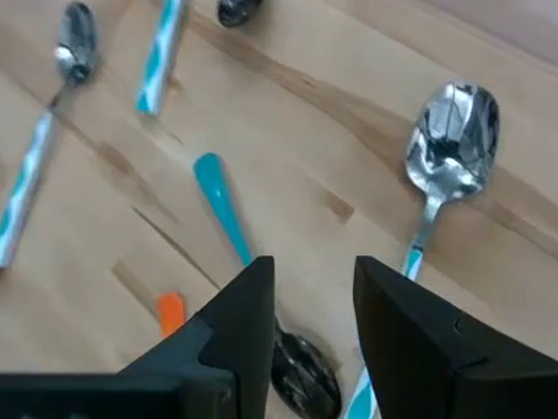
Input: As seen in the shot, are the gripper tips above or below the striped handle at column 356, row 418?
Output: In the shot, the gripper tips are above the striped handle at column 356, row 418.
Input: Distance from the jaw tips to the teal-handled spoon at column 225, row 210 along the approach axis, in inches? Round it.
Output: The teal-handled spoon at column 225, row 210: 6 inches.
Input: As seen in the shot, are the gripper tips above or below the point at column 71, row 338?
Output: The gripper tips appear above the point at column 71, row 338 in the shot.
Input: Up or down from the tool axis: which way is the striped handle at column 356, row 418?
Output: To aim directly at the striped handle at column 356, row 418, the end effector must shift, in its own frame, down.
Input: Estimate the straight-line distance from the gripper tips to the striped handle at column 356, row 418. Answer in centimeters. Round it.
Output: 15 centimeters away.
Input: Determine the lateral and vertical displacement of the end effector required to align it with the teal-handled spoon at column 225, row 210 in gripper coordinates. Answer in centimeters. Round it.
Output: The gripper should go 4 centimeters to the left and 5 centimeters down.
